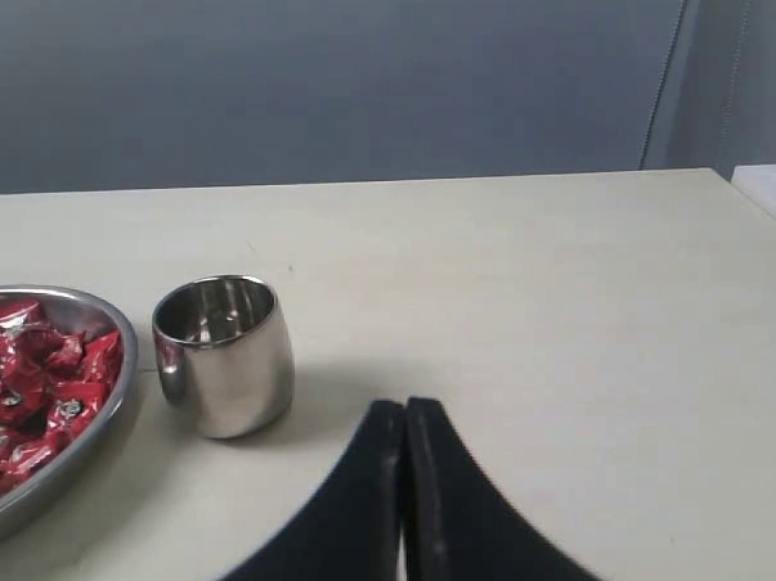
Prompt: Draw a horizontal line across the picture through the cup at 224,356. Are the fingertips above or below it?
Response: Below

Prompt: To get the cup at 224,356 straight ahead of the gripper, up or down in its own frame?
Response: Down

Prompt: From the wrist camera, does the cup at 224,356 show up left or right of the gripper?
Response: Left

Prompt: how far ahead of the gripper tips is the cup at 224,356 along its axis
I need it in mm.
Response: About 192 millimeters

